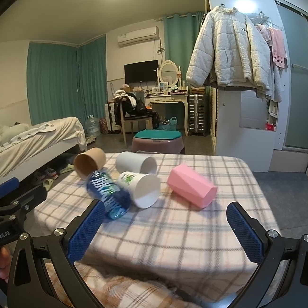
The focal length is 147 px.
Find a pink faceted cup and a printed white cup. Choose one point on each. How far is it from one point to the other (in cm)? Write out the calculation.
Pink faceted cup: pixel (191, 187), depth ≈ 27.8 cm
Printed white cup: pixel (142, 190), depth ≈ 27.8 cm
Difference in the image plane ≈ 9.5 cm
Depth difference = 27.8 − 27.8 = 0.0 cm
Distance = √(difference in the image plane² + depth difference²) = √(9.5² + 0.0²) = 9.5 cm
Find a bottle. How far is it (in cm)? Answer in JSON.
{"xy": [108, 192], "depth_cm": 23.9}
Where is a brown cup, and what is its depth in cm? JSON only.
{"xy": [89, 162], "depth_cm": 44.9}
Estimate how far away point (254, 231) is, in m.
0.066
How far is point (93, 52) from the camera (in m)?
2.555
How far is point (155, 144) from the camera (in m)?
0.857
